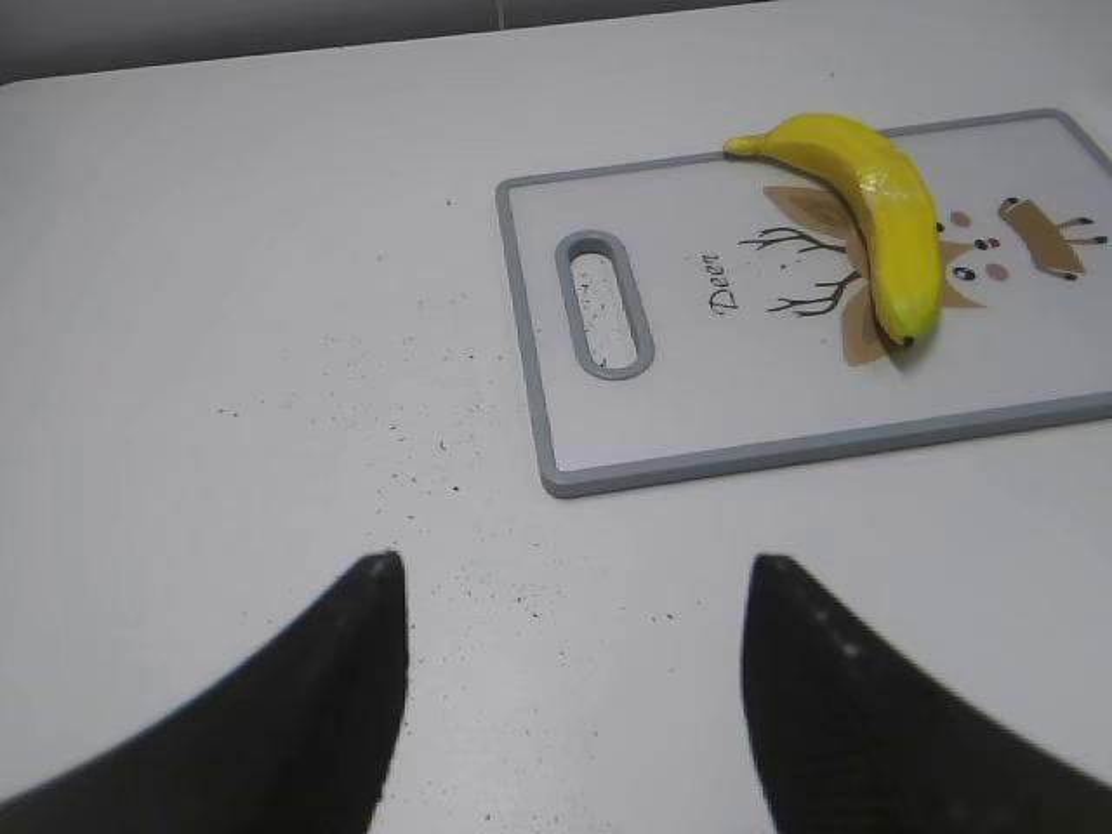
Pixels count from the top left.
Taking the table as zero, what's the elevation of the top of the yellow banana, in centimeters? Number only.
4.0

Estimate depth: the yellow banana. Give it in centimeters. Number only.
45.2

